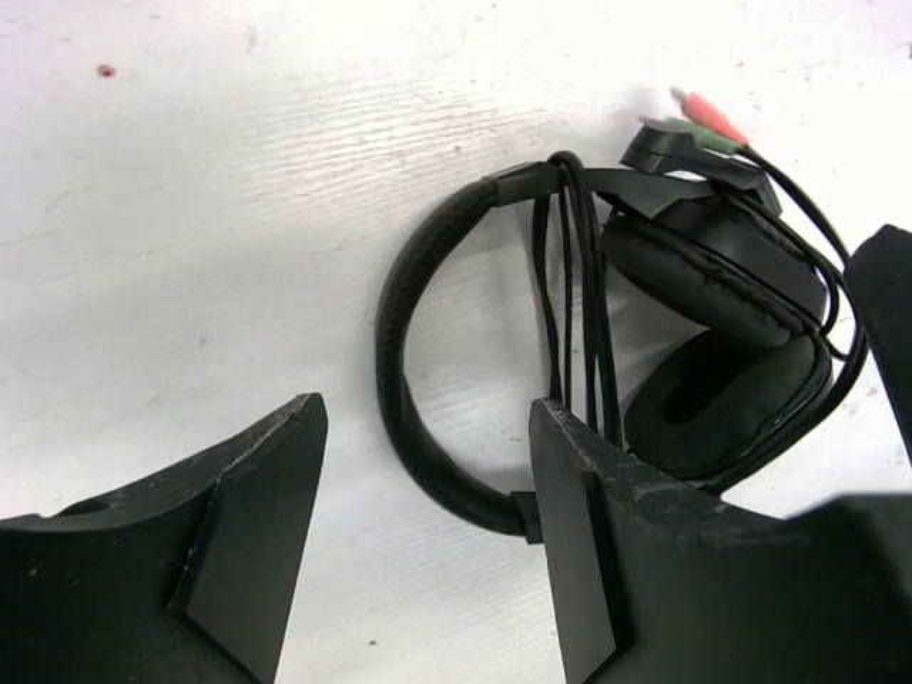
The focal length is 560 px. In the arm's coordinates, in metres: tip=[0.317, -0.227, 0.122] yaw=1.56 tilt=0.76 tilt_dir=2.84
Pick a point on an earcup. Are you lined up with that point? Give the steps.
Earcup: at (720, 392)
Where the gripper would land if lowered vertically: (381, 358)
Error right in the picture ≈ 0.131 m
Error up in the picture ≈ -0.014 m
Picture right, in the arm's axes = (cos(yaw), sin(yaw)) = (cos(1.56), sin(1.56)) = (0.011, 1.000)
Picture up, in the arm's axes = (-sin(yaw), cos(yaw)) = (-1.000, 0.011)
Move = error right × picture right + error up × picture up = 0.131 × (0.011, 1.000) + (-0.014) × (-1.000, 0.011) = (0.015, 0.131) m
New position = tip + move = (0.317, -0.227) + (0.015, 0.131) = (0.332, -0.096) m
Distance to move = √(0.015² + 0.131²) = 0.132 m
Lined up (within 0.02 m)? 0.132 ≥ 0.02, so no
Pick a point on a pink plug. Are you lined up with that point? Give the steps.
Pink plug: at (698, 110)
Where the gripper would land if lowered vertically: (381, 358)
Error right in the picture ≈ 0.153 m
Error up in the picture ≈ 0.108 m
Picture right, in the arm's axes = (cos(yaw), sin(yaw)) = (cos(1.56), sin(1.56)) = (0.011, 1.000)
Picture up, in the arm's axes = (-sin(yaw), cos(yaw)) = (-1.000, 0.011)
Move = error right × picture right + error up × picture up = 0.153 × (0.011, 1.000) + 0.108 × (-1.000, 0.011) = (-0.106, 0.154) m
New position = tip + move = (0.317, -0.227) + (-0.106, 0.154) = (0.211, -0.073) m
Distance to move = √((-0.106)² + 0.154²) = 0.187 m
Lined up (within 0.02 m)? 0.187 ≥ 0.02, so no
